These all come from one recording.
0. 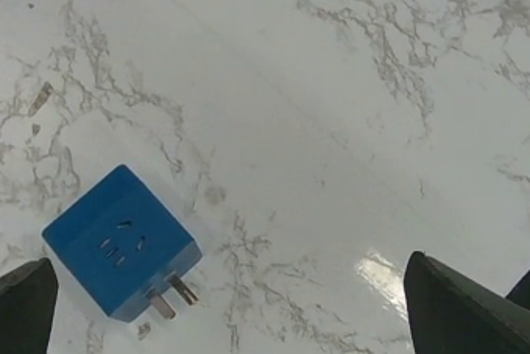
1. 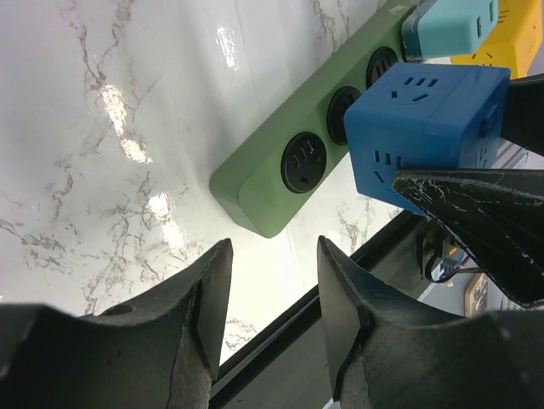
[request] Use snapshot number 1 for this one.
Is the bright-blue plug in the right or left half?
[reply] right
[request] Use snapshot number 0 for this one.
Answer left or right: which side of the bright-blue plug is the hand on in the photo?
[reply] right
